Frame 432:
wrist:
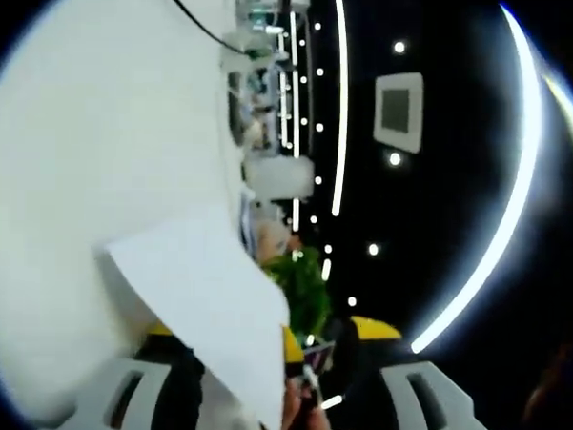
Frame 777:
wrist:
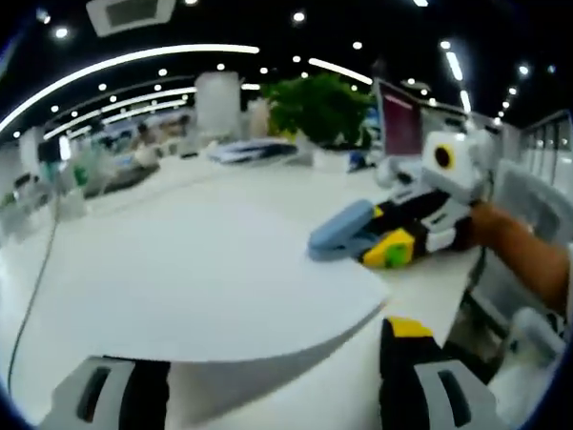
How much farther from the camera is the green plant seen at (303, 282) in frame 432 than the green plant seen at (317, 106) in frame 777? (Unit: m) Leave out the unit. 0.11
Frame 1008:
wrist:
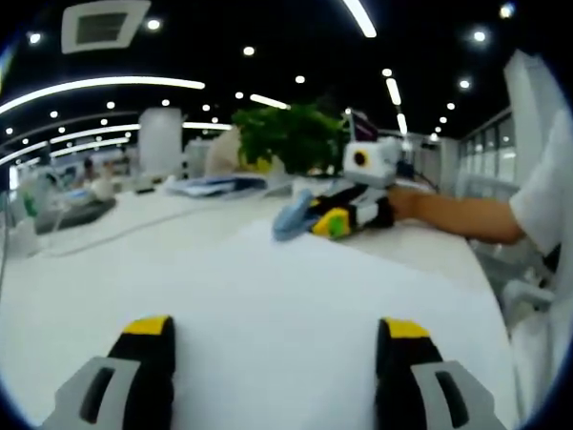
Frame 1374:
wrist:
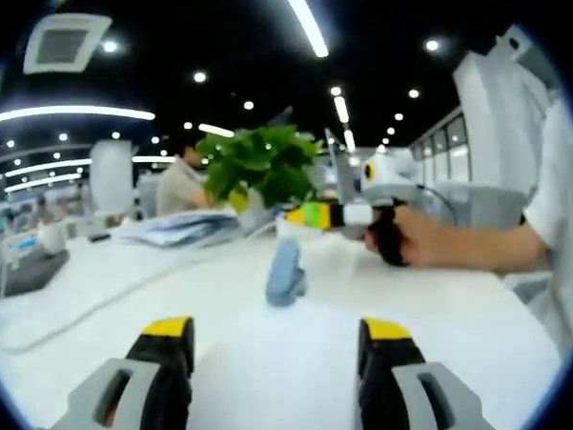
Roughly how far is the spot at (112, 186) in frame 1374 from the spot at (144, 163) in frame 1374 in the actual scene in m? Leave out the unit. 1.15
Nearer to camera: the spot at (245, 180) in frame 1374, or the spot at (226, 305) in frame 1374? spot at (226, 305) in frame 1374
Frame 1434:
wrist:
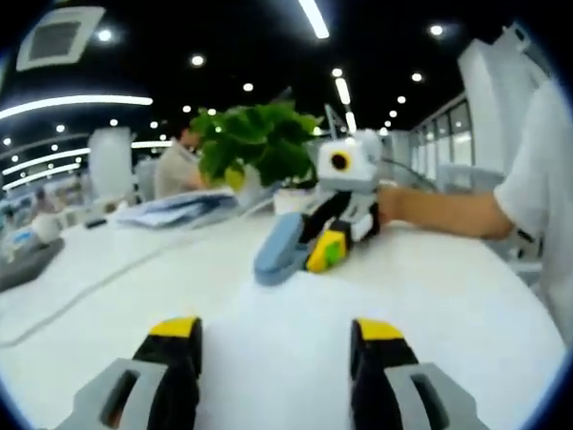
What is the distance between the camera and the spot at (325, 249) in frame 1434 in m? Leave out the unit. 0.19
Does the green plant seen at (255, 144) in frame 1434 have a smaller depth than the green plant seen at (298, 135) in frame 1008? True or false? true
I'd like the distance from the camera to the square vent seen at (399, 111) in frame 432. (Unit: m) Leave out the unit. 2.02
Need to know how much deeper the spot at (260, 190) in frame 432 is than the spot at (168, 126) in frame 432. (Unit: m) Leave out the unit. 5.43
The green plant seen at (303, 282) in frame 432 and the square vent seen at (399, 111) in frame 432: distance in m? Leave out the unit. 2.49
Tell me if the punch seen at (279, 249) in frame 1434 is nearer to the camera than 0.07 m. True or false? false
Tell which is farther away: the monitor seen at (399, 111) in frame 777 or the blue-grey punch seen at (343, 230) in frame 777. monitor
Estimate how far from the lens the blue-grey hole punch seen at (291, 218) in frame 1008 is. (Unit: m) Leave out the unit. 0.23
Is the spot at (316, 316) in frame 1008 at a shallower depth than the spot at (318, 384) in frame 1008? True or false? false
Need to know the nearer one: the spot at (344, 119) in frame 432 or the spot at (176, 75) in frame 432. spot at (176, 75) in frame 432
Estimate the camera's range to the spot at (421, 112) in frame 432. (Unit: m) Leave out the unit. 1.66
